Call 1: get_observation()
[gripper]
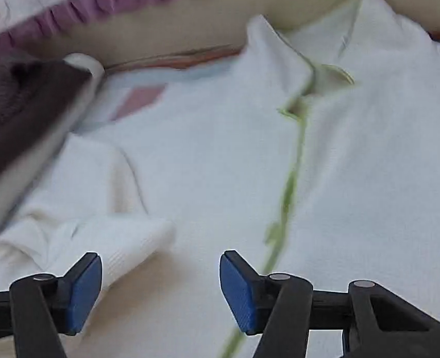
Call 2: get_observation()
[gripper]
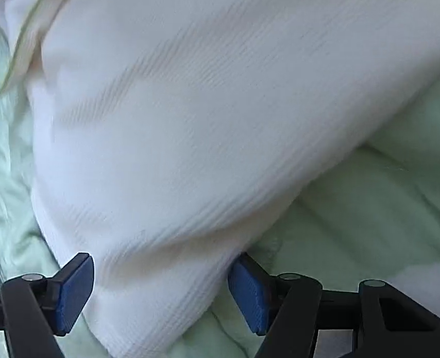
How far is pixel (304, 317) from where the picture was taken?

7.8 centimetres.

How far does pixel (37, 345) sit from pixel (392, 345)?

6.7 centimetres.

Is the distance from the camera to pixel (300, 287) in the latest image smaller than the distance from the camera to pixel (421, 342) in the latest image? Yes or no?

No.

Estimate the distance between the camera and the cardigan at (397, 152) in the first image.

23.6 centimetres.

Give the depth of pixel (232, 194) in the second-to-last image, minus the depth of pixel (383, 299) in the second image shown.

19.6 centimetres.

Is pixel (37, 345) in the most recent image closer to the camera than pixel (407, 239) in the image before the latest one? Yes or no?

Yes.

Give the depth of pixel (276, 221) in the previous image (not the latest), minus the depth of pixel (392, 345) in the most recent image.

18.6 centimetres.

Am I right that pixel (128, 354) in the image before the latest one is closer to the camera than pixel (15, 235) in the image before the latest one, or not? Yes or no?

Yes.

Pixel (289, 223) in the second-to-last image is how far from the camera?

24.4 centimetres.

